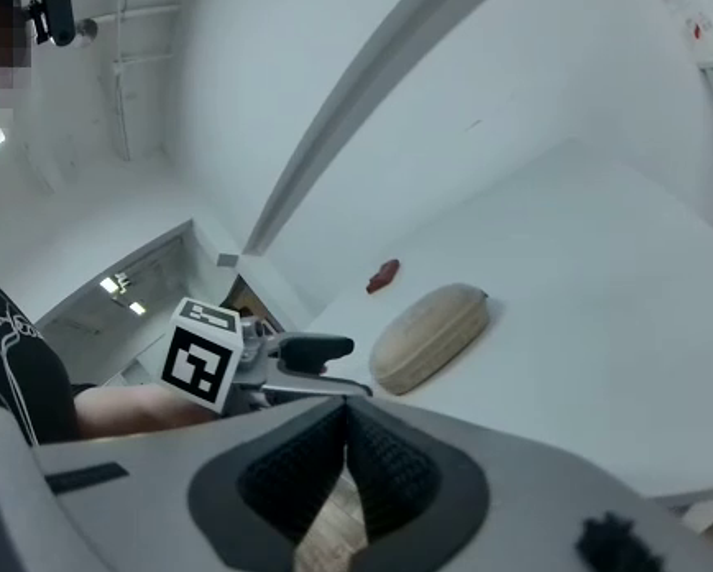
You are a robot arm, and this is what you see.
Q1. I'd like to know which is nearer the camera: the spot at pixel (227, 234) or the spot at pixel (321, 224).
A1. spot at pixel (321, 224)

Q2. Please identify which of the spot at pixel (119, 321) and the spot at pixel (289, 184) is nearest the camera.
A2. spot at pixel (289, 184)

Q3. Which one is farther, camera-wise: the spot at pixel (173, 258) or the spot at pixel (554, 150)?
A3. spot at pixel (173, 258)

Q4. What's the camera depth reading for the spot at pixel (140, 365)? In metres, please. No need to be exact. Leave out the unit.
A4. 3.8

